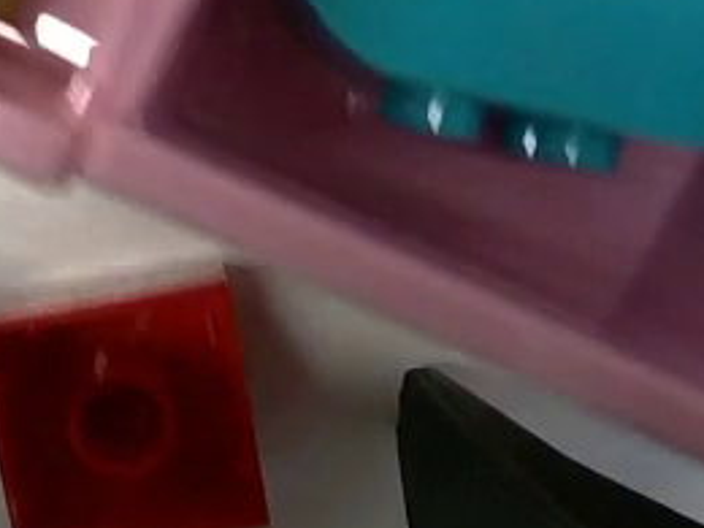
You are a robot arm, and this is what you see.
Tell me the distance from the viewpoint to the pink plastic bin at pixel [699, 320].
A. 132 millimeters
B. 91 millimeters
C. 62 millimeters
-> A.
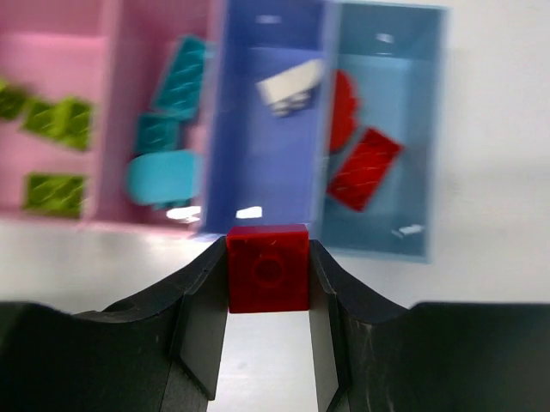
Tell me the distance from the viewpoint to point [222, 384].
A. 181 millimeters
B. 282 millimeters
C. 440 millimeters
D. 687 millimeters
-> B.
